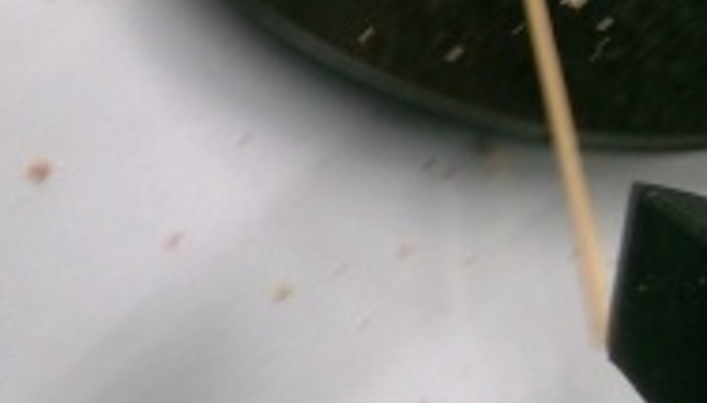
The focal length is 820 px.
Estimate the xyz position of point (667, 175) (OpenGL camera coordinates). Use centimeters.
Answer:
(6.8, 0.6, -19.4)

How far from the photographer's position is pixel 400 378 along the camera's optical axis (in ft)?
0.521

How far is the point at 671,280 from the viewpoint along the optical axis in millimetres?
96

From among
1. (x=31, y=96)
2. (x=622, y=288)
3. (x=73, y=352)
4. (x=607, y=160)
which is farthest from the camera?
(x=607, y=160)

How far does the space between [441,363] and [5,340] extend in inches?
3.27

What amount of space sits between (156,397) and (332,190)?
57 millimetres

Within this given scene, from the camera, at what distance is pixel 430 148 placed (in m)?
0.184

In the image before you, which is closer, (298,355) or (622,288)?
(622,288)

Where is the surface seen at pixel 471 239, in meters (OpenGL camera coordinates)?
(0.023, -0.008, -0.176)

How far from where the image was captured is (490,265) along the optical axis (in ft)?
0.572

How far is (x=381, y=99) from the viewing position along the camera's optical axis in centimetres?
18.8

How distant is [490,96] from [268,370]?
0.227ft

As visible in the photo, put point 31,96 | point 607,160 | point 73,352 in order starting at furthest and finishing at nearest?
1. point 607,160
2. point 31,96
3. point 73,352

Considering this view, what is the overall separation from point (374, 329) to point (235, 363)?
2.8 centimetres

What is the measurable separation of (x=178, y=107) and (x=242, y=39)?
0.024m

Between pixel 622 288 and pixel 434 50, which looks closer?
pixel 622 288

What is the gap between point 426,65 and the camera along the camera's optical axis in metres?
0.169

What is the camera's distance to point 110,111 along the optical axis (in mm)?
171

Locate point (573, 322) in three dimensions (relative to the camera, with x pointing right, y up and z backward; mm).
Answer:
(42, -24, -172)

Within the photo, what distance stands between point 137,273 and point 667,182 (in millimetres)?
118

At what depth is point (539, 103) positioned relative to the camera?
17.0 centimetres

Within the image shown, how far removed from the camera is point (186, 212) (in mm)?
164
